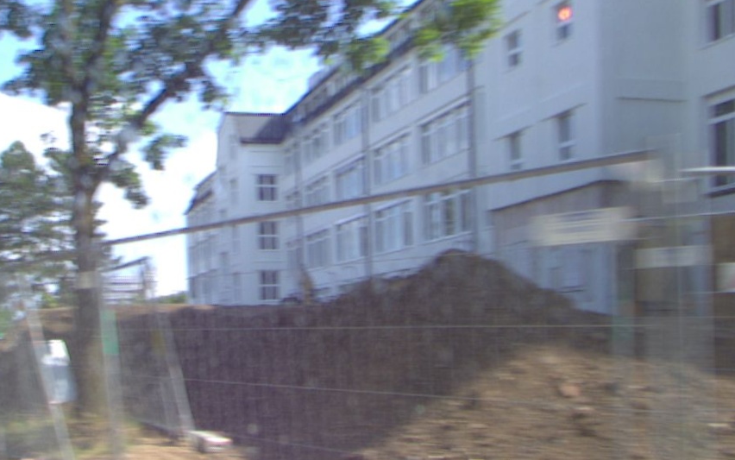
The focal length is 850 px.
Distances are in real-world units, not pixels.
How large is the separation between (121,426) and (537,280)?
85.9 ft

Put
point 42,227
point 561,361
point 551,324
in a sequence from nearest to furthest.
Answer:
point 561,361 → point 551,324 → point 42,227

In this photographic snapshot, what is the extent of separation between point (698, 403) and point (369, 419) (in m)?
3.20

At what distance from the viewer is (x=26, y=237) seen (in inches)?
2590

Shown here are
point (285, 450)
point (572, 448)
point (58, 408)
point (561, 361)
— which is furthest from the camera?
point (58, 408)

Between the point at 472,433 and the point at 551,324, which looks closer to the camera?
the point at 472,433

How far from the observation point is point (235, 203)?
7298cm

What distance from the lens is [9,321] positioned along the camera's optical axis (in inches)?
286

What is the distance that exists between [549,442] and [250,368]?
4937 mm

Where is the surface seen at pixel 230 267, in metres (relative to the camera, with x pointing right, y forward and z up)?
(-12.11, 74.51, -3.11)

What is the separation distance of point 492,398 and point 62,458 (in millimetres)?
4275

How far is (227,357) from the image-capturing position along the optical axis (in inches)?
486

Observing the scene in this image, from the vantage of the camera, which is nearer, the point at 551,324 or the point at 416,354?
the point at 416,354

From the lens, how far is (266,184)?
73802 millimetres

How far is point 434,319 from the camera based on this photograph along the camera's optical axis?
31.2 ft

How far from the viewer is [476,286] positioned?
1015cm

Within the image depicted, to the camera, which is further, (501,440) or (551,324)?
(551,324)

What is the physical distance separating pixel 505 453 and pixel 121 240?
432cm

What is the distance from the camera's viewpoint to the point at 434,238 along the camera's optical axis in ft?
161

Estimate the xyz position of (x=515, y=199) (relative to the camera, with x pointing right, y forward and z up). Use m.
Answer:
(5.67, 35.30, 1.06)

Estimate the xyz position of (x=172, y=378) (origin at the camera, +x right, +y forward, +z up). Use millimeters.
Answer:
(-3067, 12942, -2220)

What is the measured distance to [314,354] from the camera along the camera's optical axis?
10.4 m

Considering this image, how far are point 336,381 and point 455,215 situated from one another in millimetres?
38269
